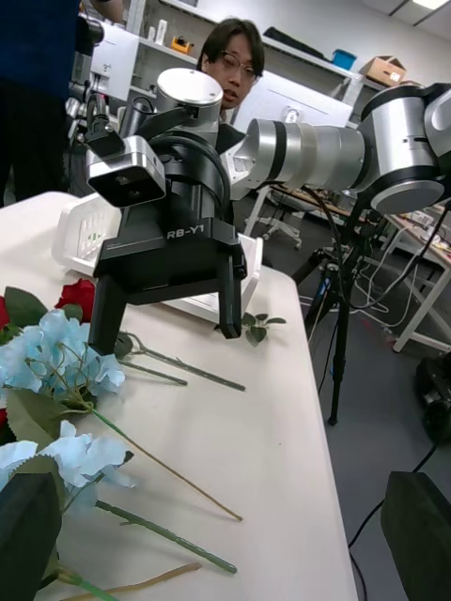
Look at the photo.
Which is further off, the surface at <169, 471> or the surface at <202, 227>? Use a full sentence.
Comparing the surface at <202, 227> and the surface at <169, 471>, the more distant object is the surface at <169, 471>.

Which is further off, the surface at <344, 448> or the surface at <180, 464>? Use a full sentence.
Comparing the surface at <180, 464> and the surface at <344, 448>, the more distant object is the surface at <344, 448>.

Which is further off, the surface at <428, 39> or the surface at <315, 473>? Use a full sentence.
Comparing the surface at <315, 473> and the surface at <428, 39>, the more distant object is the surface at <428, 39>.

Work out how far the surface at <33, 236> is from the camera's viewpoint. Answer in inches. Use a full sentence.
The camera is separated from the surface at <33, 236> by 30.0 inches.

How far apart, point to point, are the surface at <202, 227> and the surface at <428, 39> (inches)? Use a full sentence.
The surface at <428, 39> lies at a distance from the surface at <202, 227> of about 227.3 inches.

